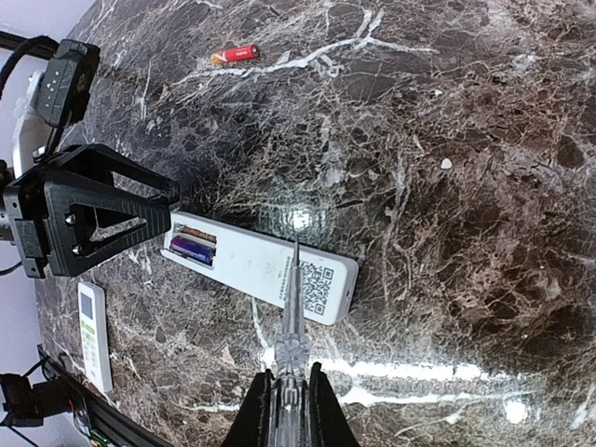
Input: Depth estimate for the point at (479,413), please.
Output: 13.2 centimeters.
Input: Kindly provide the distance between the point at (461,330) and the point at (507,227).
Output: 5.7 centimeters.
Input: Compute the depth of the point at (507,227) in camera coordinates.
Output: 13.2 centimeters.
Input: Assess if the point at (117,99) is at a larger distance from the camera than the point at (327,275). Answer yes or no.
Output: Yes.
Input: Is the point at (461,330) at less than 22 centimeters from the camera? Answer yes or no.
Output: Yes.
